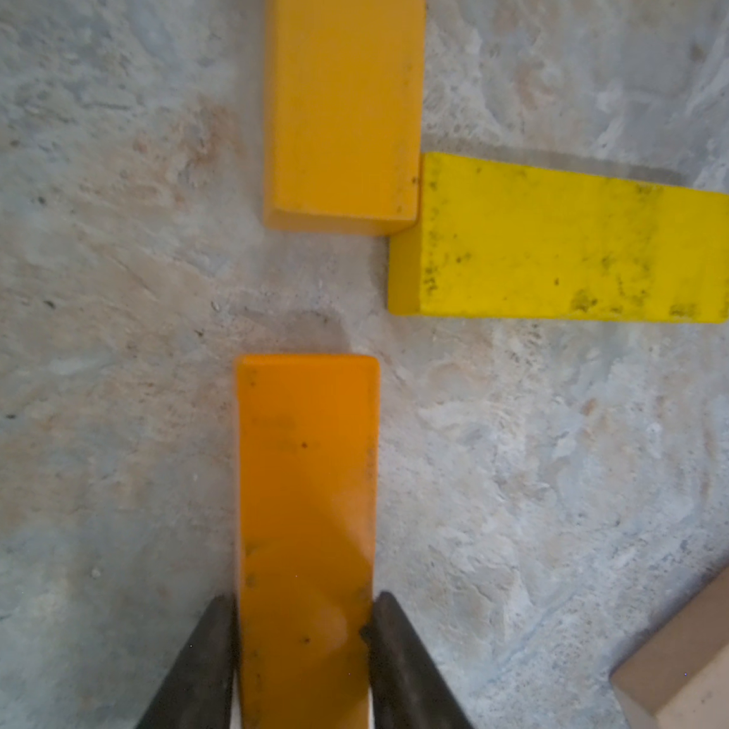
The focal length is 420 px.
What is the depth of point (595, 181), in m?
0.091
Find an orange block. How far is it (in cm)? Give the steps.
Pixel: (302, 698)
Opposite edges: (238, 542), (374, 542)
Size in pixels = 374 − 238 = 136 px
True size ≈ 2.6 cm
Depth = focal length × true size / size in pixels = 420 × 2.6 / 136 = 8.0 cm
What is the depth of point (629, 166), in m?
0.110
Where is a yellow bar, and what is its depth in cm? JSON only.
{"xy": [525, 242], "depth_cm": 8.9}
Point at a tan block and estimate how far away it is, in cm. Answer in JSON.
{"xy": [710, 672], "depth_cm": 12.0}
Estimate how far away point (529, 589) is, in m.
0.116
